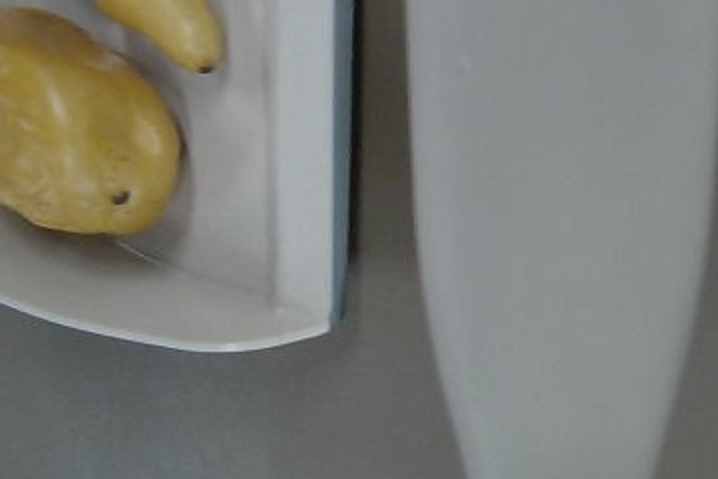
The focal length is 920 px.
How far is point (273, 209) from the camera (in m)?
0.317
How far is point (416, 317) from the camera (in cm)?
30.1
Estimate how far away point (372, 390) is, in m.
0.315
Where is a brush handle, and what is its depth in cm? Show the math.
Position in the image: (587, 229)
Opposite edges: (422, 264), (701, 264)
Size in the image = 701 - 422 = 279 px
Actual size ≈ 3.7 cm
Distance from the camera = focal length · actual size / size in the image = 920 · 3.7 / 279 = 12.2 cm
